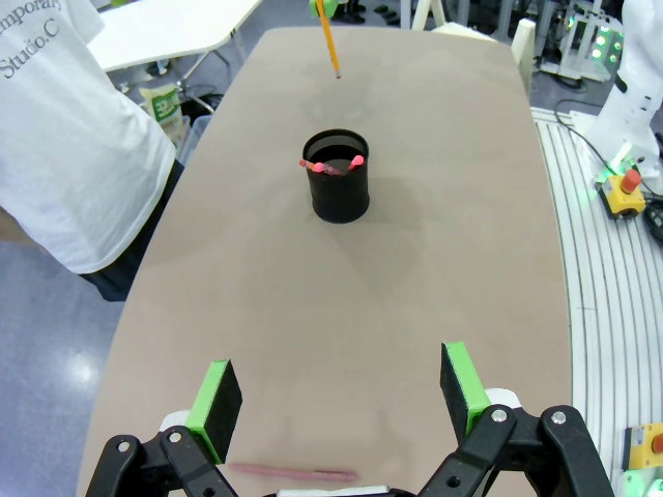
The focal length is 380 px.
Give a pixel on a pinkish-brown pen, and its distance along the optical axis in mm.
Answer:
(292,473), 363 mm

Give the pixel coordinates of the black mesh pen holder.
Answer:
(339,188)

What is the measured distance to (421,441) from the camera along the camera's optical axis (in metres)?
0.373

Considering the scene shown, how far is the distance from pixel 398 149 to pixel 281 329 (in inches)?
13.20

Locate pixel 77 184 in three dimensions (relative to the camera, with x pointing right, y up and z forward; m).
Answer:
(-0.438, 0.124, 0.534)

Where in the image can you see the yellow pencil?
[328,42]

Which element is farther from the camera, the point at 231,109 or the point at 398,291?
the point at 231,109

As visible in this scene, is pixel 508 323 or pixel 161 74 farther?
pixel 161 74

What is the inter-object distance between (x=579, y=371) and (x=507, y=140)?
16.08 inches

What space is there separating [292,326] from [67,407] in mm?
1548

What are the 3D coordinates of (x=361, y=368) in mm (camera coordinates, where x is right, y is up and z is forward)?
(32, -128, 421)

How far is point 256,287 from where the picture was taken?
48.3cm

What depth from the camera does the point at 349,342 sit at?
0.437 metres

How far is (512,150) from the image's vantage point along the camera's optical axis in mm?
566

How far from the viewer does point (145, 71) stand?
2497 mm

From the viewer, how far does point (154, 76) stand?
2.426 meters

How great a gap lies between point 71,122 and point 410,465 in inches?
27.27

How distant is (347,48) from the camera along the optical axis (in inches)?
29.34

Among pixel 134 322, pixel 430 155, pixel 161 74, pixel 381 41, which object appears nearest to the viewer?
pixel 134 322

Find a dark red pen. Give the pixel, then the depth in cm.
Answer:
[318, 167], 42.3 cm

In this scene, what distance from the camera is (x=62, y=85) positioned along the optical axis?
450 mm
